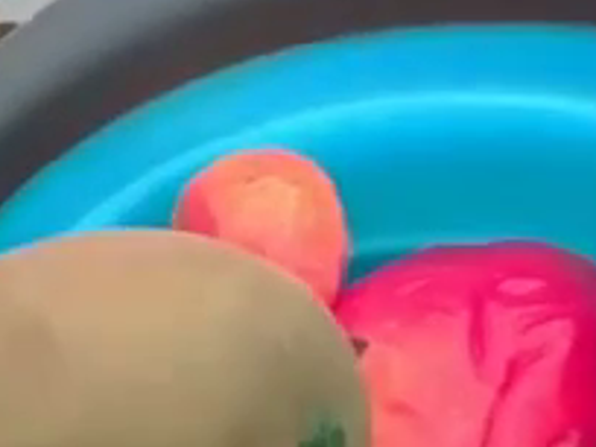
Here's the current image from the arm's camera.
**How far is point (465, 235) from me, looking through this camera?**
approx. 0.165 m

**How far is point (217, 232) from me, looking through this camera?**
approx. 0.147 m

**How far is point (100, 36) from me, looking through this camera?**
approx. 0.146 m

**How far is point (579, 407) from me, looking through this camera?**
approx. 0.138 m

